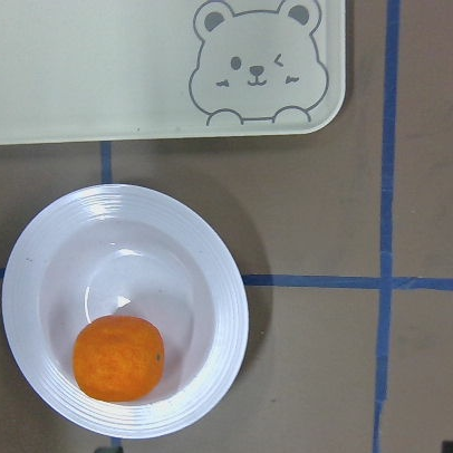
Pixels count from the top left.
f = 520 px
Operator: If you need the shorter item, which of the white plate located at (111,248) or the orange located at (118,352) should you not choose?
Robot: the white plate
Operator: Which direction, right or left, would a camera pan that heads toward the white plate located at (111,248)?
Robot: left
Operator: Which of the white plate located at (111,248) or the orange located at (118,352) would leave more free room in a box after being packed?
Robot: the orange
